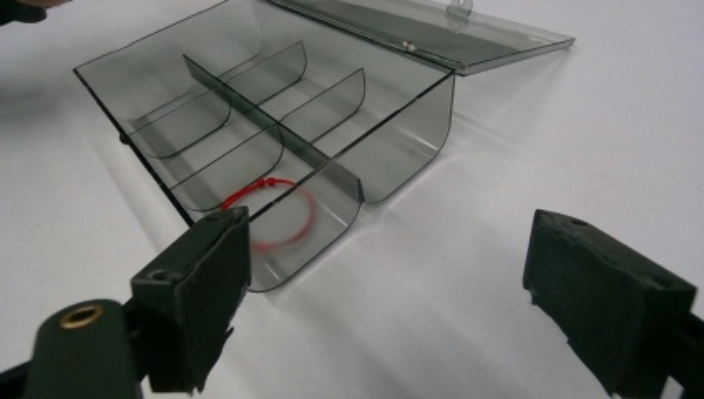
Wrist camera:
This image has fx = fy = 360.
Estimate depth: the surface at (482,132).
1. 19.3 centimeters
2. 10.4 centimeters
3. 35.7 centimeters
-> 1
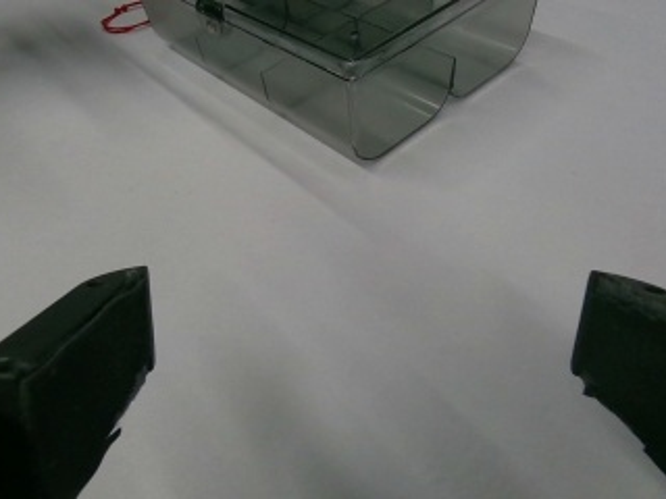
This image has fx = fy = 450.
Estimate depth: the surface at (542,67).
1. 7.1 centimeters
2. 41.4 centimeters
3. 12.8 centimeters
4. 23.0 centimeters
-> 4
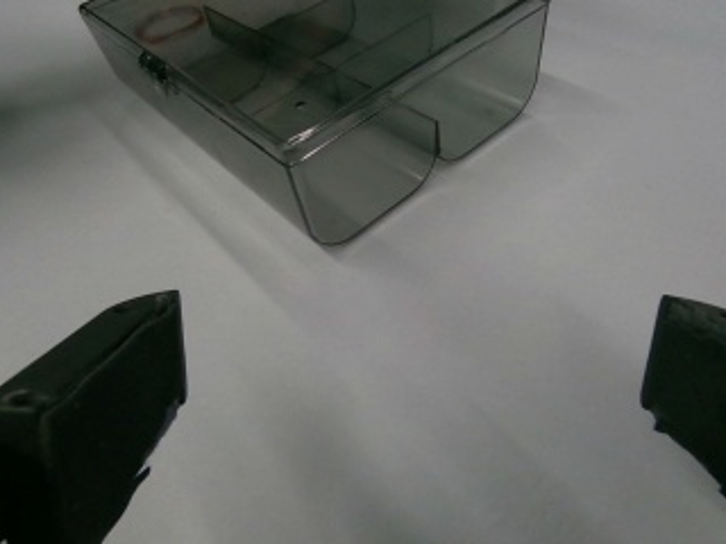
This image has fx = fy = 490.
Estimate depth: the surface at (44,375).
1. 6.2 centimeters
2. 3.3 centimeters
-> 1
